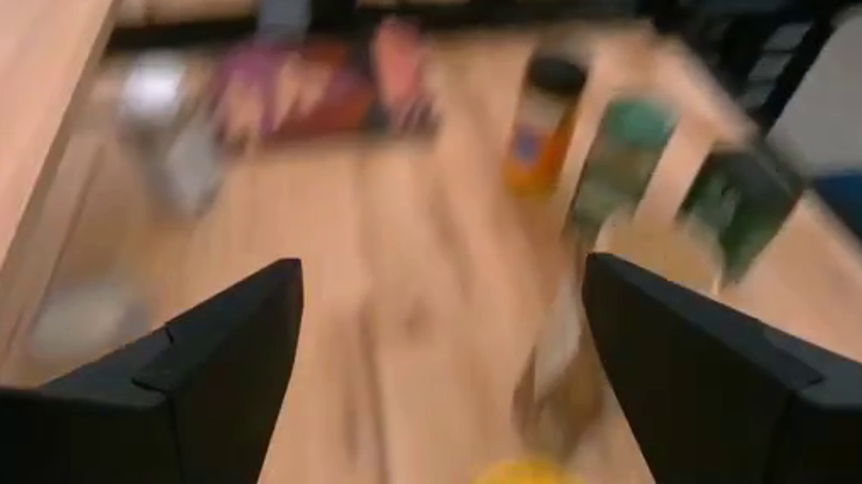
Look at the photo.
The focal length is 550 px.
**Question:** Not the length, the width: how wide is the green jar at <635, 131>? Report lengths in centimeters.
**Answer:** about 4.1 cm

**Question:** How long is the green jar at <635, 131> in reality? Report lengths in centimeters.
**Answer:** about 10.0 cm

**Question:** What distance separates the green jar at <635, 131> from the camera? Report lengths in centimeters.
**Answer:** about 33.4 cm

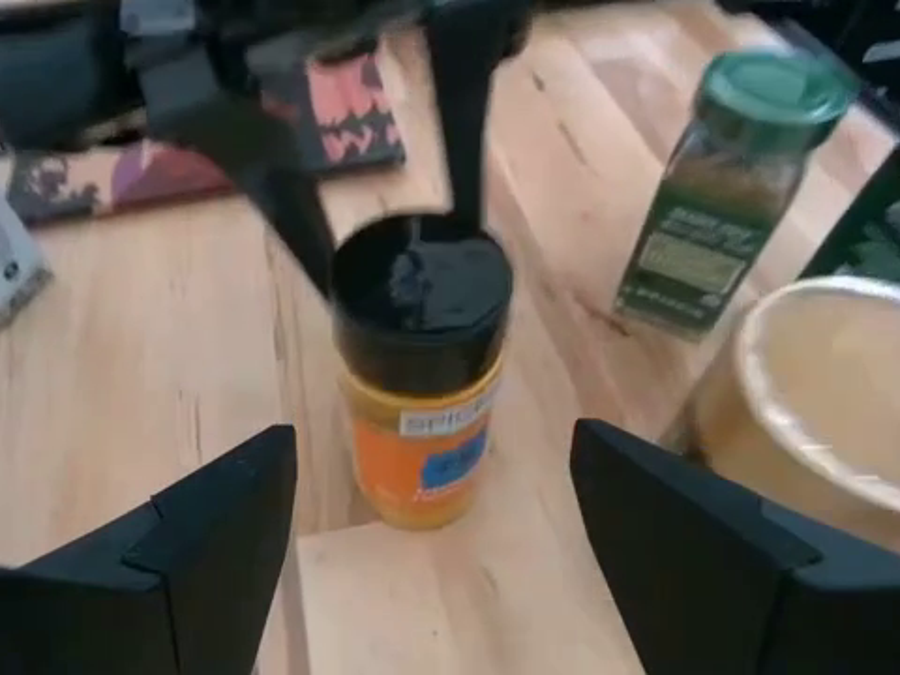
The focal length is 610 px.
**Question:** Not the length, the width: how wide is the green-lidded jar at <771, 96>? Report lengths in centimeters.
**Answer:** about 4.3 cm

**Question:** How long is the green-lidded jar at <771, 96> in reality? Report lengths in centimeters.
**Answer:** about 11.0 cm

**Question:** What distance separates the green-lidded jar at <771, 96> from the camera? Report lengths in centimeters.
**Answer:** about 19.0 cm

